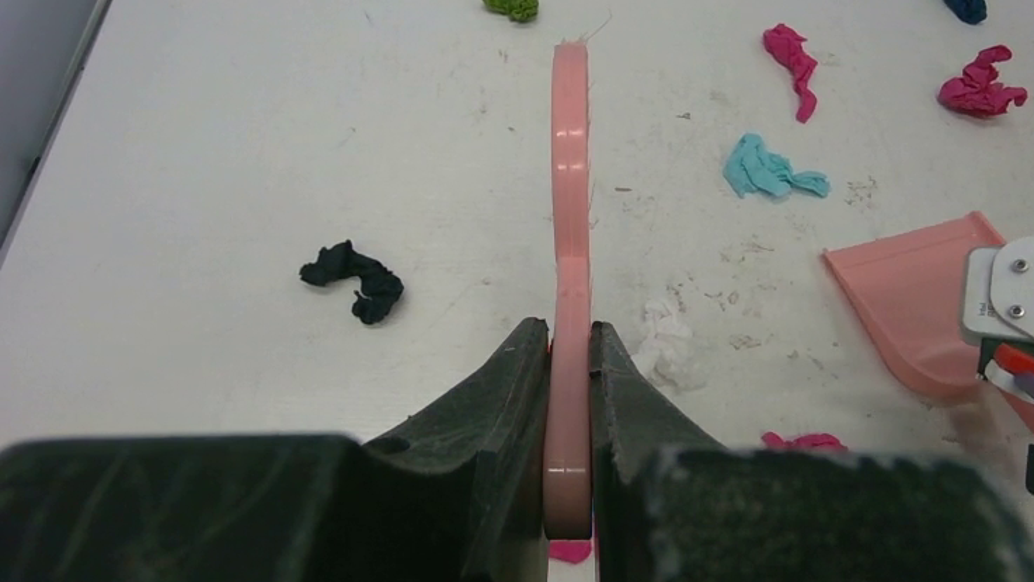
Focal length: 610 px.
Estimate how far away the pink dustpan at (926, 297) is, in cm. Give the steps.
Actual span ≈ 12.8 cm
Endpoints: (909, 233), (954, 398)
Span in pixels = √((954 − 909)² + (398 − 233)²) = 171 px
Distance from the camera = focal length × actual span / span in pixels = 610 × 12.8 / 171 = 45.7 cm
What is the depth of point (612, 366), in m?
0.106
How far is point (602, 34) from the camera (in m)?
0.523
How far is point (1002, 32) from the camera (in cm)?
59.5
